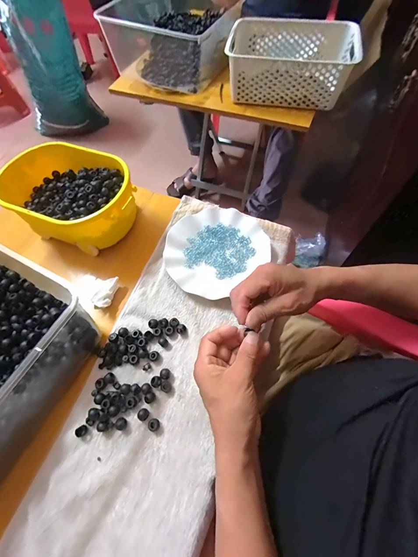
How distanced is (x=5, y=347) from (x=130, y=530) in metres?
0.293

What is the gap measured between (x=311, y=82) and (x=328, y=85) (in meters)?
0.041

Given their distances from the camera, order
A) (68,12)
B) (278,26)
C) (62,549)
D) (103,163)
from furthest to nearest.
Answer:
(68,12) → (278,26) → (103,163) → (62,549)

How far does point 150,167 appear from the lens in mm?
1759

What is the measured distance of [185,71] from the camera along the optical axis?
712mm

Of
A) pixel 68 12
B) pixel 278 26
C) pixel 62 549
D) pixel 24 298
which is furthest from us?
pixel 68 12

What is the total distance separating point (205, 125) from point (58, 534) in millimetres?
1208

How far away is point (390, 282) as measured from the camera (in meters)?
0.345

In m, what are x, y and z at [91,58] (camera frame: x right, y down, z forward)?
(-0.804, -1.513, 1.763)

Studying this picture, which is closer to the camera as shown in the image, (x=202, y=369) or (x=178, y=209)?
(x=202, y=369)

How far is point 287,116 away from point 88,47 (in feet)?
5.757

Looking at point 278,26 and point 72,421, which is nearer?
point 72,421

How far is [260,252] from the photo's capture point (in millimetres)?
446

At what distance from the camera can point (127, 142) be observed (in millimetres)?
1645

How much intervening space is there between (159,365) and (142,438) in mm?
95

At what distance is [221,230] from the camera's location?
484mm

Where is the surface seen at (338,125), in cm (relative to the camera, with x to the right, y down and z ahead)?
(35.8, -42.3, 70.9)

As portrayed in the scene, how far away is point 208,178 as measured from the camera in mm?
1201

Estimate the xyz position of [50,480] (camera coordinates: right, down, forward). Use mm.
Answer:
(-200, 254, 324)

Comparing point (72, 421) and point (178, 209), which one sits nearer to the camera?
point (72, 421)

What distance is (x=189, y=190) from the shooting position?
3.815 ft

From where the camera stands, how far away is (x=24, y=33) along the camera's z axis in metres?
1.072

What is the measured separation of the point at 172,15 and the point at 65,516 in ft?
3.745
